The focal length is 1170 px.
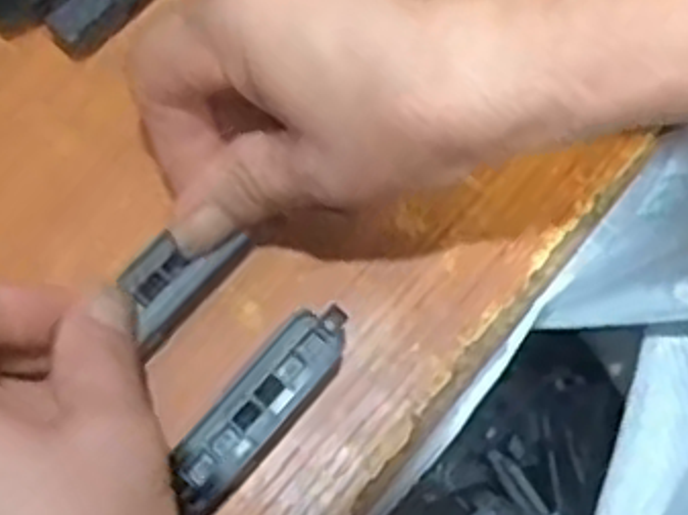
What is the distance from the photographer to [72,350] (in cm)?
30.3

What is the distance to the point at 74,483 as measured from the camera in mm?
272

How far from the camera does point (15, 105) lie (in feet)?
1.236

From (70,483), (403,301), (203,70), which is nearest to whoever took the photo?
(70,483)

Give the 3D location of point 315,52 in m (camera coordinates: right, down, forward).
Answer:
(-0.007, -0.050, 0.290)

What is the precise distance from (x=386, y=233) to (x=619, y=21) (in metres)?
0.109

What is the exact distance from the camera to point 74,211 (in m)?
0.366

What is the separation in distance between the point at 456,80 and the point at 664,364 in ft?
0.651

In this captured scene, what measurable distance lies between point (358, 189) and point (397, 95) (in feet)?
0.092

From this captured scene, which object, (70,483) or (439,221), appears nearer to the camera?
(70,483)

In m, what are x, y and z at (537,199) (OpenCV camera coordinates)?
(0.060, -0.018, 0.365)

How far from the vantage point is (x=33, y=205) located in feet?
1.204

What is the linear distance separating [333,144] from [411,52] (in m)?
0.030

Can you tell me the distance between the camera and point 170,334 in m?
0.346

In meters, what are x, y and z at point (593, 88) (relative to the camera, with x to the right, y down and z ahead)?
(0.059, -0.039, 0.279)

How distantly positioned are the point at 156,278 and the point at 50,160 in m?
0.061

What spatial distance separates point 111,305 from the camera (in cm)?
32.7

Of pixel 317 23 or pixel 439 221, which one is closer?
pixel 317 23

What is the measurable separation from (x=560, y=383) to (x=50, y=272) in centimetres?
23.3

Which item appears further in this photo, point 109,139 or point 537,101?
point 109,139

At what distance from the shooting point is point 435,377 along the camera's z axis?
1.149ft

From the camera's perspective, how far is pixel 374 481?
34.2 centimetres

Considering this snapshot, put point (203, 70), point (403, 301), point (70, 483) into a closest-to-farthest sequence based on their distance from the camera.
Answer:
point (70, 483) < point (203, 70) < point (403, 301)
